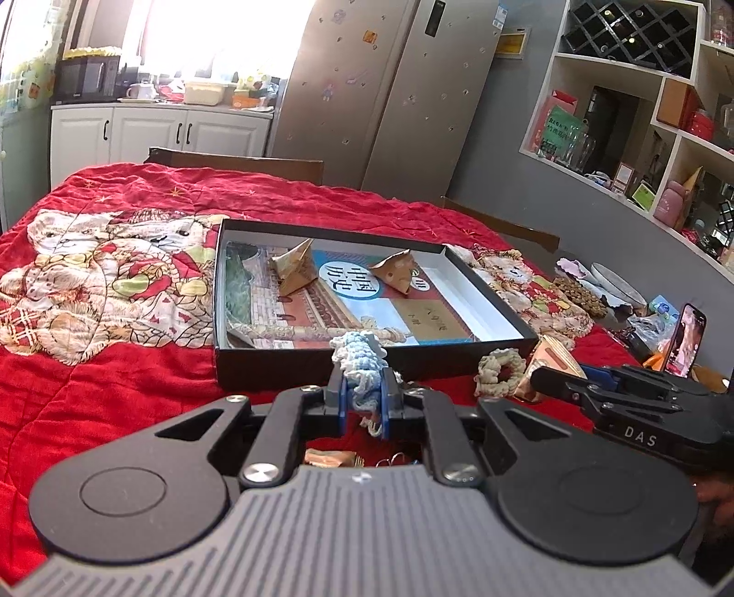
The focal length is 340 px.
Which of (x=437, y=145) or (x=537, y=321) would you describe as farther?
(x=437, y=145)

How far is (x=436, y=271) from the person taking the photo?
487mm

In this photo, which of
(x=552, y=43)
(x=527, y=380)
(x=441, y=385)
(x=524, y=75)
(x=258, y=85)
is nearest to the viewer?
(x=527, y=380)

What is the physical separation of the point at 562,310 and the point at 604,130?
1.42 meters

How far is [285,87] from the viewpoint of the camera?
122.7cm

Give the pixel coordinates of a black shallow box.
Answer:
[294, 363]

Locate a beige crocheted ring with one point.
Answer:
[498,370]

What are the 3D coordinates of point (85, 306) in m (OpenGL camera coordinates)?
(-0.252, -0.013, -0.234)

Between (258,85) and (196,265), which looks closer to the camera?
(196,265)

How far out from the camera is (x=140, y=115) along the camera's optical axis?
132.9cm

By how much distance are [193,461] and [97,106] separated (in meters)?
2.05

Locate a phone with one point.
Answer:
[686,340]

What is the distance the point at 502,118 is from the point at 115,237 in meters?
1.63

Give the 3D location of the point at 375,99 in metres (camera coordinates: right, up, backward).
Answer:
(0.058, 0.850, -1.342)

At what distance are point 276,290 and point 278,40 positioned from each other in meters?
2.10

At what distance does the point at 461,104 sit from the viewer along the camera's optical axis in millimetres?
1442

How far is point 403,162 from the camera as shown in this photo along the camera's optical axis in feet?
5.07

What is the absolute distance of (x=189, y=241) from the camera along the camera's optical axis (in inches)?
14.73

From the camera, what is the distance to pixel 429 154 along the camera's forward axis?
5.111 feet

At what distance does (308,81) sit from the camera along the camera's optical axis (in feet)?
4.01
